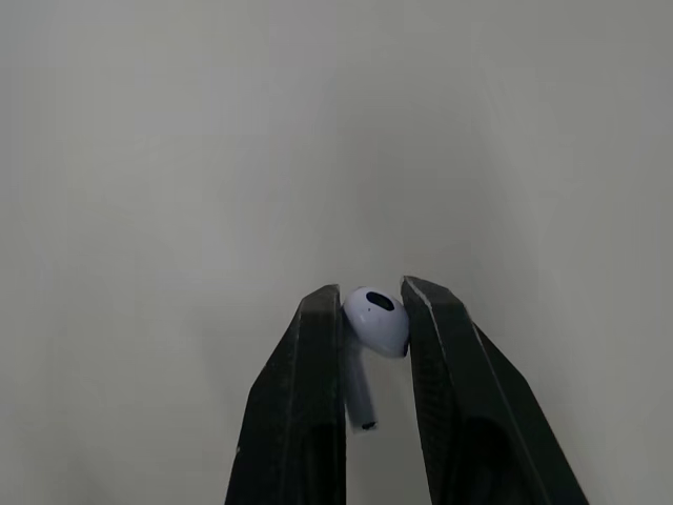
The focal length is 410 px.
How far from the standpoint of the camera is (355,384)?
0.288 feet

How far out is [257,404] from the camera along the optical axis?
0.06 metres

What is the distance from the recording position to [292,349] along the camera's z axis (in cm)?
7.0

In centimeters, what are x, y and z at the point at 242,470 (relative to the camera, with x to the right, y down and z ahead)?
(-1.3, 3.0, 5.6)

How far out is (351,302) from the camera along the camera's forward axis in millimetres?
87

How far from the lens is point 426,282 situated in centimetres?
9.5

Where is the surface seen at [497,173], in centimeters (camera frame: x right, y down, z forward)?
(5.0, -2.5, 12.4)

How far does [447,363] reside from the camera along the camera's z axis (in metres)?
0.07

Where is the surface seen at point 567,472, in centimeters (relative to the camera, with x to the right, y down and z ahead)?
(3.2, 3.0, 5.6)

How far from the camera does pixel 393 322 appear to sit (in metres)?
0.09

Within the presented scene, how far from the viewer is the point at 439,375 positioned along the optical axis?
2.70 inches

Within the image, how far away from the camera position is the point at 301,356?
0.07 metres
